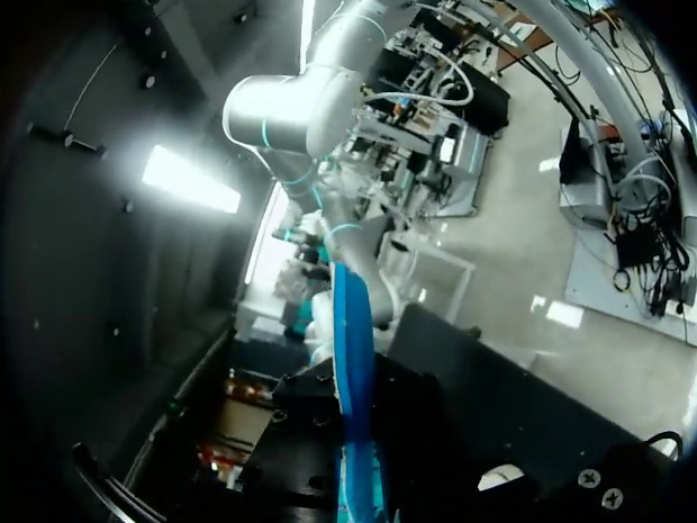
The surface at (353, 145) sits 331.8 cm from the camera.
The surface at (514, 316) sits 101.5 cm from the camera.
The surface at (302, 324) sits 201.5 cm from the camera.
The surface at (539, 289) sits 90.4 cm from the camera.
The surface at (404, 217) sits 290.1 cm from the camera.
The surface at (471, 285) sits 146.4 cm from the camera.
